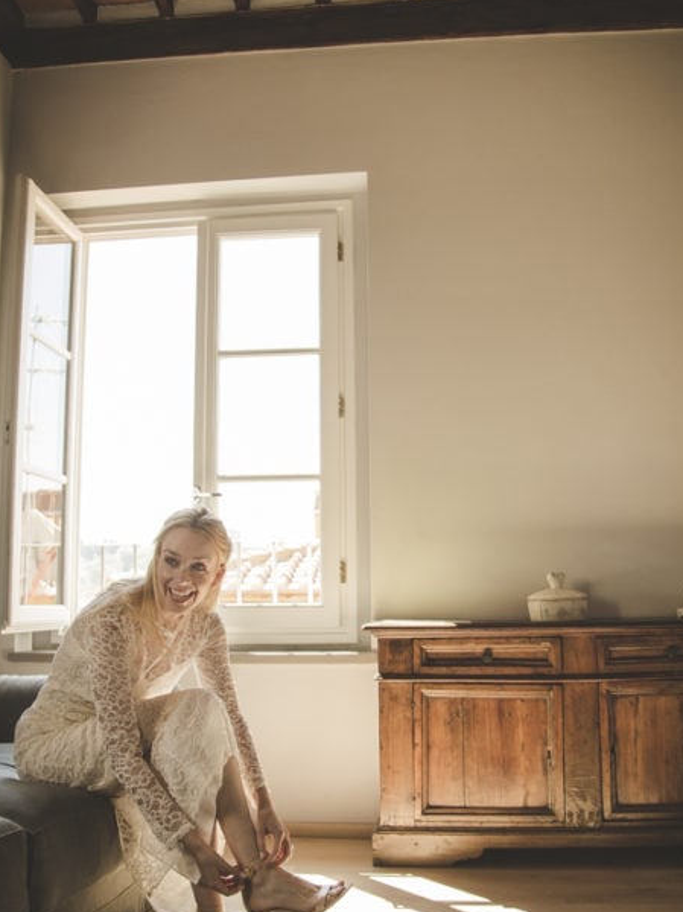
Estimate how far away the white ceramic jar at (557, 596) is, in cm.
310.4
